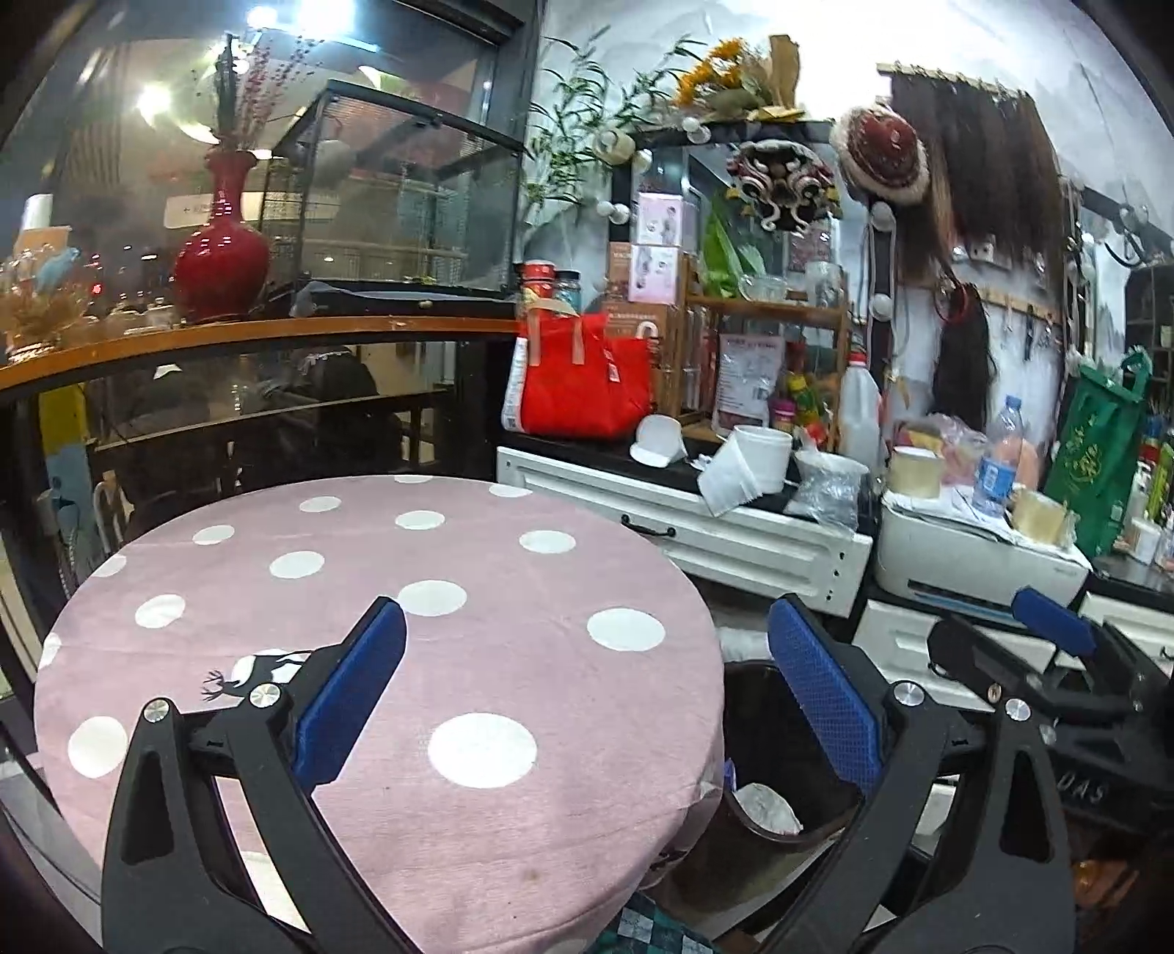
With respect to the bottle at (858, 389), the pink polka-dot cloth at (540, 746) is positioned to the left in the frame.
toward the pink polka-dot cloth at (540, 746), the camera-relative depth direction for the red bag at (577, 382): closer
In image terms, the vertical direction the bottle must move to reach the pink polka-dot cloth at (540, 746) is down.
Which way the bottle moves to reach the red bag at (577, 382), left or right in the image: left.
toward the bottle, the camera-relative depth direction for the pink polka-dot cloth at (540, 746): farther
For the red bag at (577, 382) versus the pink polka-dot cloth at (540, 746) in the camera frame, the vertical direction is up.
